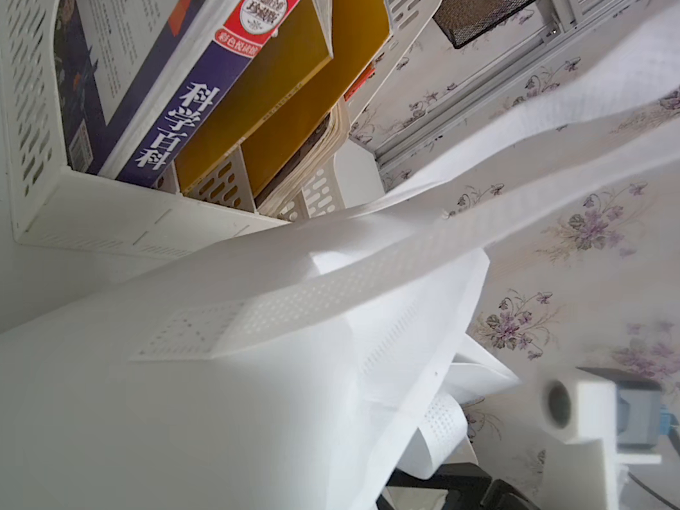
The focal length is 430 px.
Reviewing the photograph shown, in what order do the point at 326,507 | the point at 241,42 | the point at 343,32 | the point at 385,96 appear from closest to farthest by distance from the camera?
the point at 326,507 < the point at 241,42 < the point at 343,32 < the point at 385,96

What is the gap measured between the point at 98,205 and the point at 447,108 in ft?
2.561

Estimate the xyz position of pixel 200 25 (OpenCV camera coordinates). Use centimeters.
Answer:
(-7.0, -10.5, 21.6)

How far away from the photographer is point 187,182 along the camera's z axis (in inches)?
12.40

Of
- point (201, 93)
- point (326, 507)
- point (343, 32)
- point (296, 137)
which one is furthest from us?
point (296, 137)

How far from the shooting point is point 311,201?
0.552m

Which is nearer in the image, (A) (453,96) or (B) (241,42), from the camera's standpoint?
(B) (241,42)

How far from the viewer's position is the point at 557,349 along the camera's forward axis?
31.06 inches

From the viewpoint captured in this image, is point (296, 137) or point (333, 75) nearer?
point (333, 75)

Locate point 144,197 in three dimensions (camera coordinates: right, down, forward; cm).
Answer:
(-13.8, -3.7, 29.5)

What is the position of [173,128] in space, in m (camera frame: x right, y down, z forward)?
(-0.102, -0.071, 0.261)

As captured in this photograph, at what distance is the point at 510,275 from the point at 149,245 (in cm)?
69.0

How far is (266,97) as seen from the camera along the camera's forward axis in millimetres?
275

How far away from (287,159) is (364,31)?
0.343ft

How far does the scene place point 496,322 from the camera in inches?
33.40

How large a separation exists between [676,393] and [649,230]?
0.793 feet

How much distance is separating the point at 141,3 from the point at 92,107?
8.5cm

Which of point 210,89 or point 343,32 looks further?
point 343,32

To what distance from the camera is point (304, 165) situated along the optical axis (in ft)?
1.141

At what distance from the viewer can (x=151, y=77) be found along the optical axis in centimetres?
24.5

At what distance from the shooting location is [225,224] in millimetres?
369

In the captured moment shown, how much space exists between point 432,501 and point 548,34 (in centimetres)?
83.8

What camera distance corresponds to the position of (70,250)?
1.052ft
